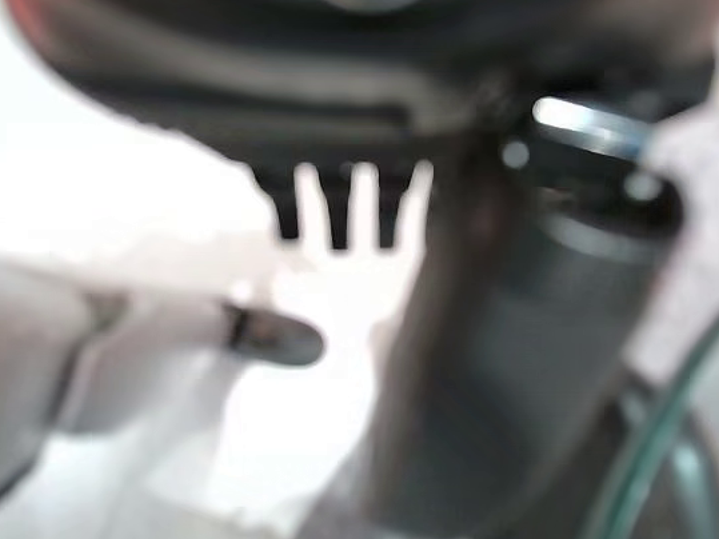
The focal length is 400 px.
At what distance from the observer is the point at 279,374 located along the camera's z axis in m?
0.512

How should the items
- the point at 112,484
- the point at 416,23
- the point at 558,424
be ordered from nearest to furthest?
the point at 416,23 < the point at 558,424 < the point at 112,484

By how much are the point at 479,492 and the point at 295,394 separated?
45.6 centimetres

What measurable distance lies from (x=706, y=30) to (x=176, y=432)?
0.546m

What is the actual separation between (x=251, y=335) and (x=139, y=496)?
219 mm

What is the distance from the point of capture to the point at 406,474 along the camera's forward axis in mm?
85

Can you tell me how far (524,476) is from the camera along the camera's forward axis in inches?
2.86

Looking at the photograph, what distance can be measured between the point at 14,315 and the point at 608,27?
163 mm

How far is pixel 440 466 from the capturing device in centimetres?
7.9

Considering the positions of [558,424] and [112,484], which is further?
[112,484]

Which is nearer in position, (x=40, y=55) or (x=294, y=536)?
(x=40, y=55)

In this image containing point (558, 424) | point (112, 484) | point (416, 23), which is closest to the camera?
point (416, 23)

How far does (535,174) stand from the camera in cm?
5.7

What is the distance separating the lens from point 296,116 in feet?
0.194

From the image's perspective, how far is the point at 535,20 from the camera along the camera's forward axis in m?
0.042

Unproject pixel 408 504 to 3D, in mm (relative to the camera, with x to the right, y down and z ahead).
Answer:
(11, 55, 91)

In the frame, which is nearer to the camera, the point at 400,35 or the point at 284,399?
the point at 400,35

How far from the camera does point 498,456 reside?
7.2 cm

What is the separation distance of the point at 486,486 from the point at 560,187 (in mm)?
58

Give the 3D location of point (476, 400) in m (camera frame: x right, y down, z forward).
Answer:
(0.020, 0.022, 0.067)

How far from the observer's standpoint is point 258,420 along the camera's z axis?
493mm

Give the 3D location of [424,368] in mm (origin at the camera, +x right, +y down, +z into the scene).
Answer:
(12, 18, 70)
